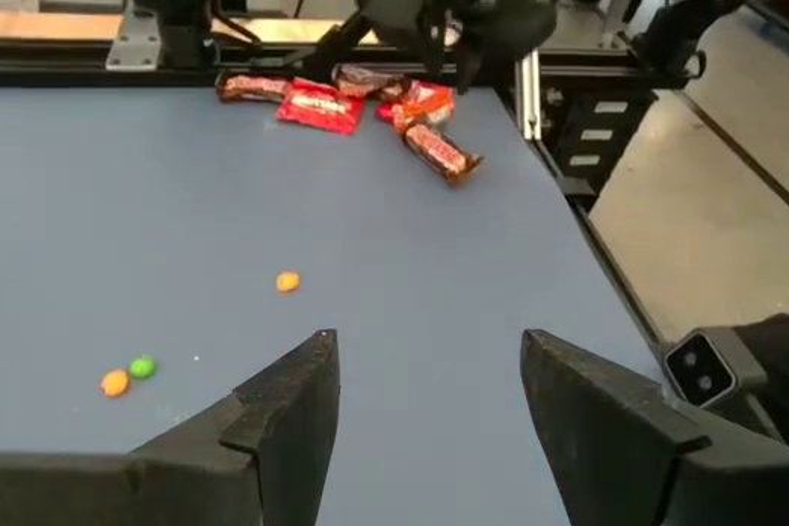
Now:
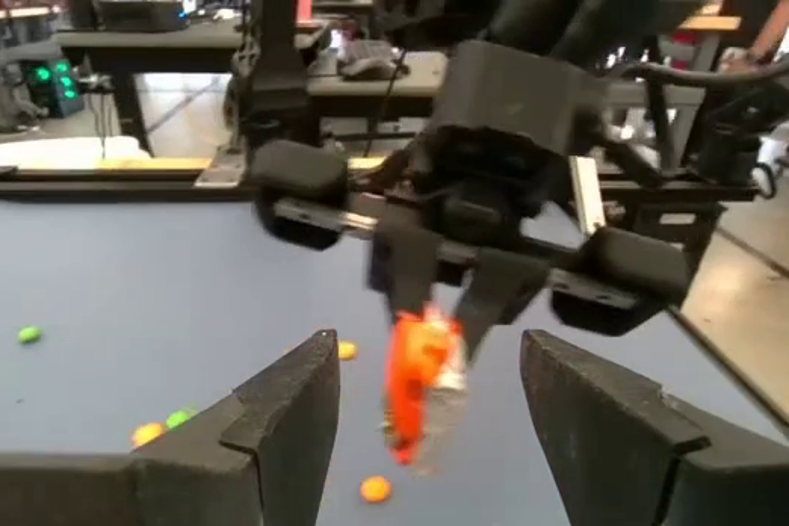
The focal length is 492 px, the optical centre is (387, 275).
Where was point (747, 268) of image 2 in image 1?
[675, 115]
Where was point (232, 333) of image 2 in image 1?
[175, 265]
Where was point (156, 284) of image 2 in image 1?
[84, 207]
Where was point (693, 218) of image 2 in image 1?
[625, 106]
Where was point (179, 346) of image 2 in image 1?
[123, 283]
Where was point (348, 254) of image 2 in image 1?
[284, 163]
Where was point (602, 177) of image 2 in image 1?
[542, 62]
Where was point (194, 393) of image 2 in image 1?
[148, 335]
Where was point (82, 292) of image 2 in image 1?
[3, 219]
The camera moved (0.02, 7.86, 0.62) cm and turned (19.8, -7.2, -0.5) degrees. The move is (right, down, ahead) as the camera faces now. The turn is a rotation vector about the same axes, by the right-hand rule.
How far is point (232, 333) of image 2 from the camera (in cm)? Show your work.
Match in image 1: (175, 265)
Lens distortion: small
Without the rotation = (175, 265) rotated by (-19.8, 7.2, 0.5) degrees = (236, 436)
Disparity in y = 436 − 333 = 103 px
Pixels from centre = 436 − 275 = 161 px
Depth = (focal length × move down − pixels from centre × move ahead) ÷ disparity = (492 × 7.86 − 161 × 0.62) ÷ 103 = (3867.12 − 99.82) ÷ 103 = 3767.3 ÷ 103 = 36.6 cm
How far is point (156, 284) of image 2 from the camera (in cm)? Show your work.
Match in image 1: (84, 207)
Lens distortion: small
Without the rotation = (84, 207) rotated by (-19.8, 7.2, 0.5) degrees = (161, 376)
Disparity in y = 376 − 284 = 92 px
Pixels from centre = 376 − 275 = 101 px
Depth = (focal length × move down − pixels from centre × move ahead) ÷ disparity = (492 × 7.86 − 101 × 0.62) ÷ 92 = (3867.12 − 62.62) ÷ 92 = 3804.5 ÷ 92 = 41.4 cm
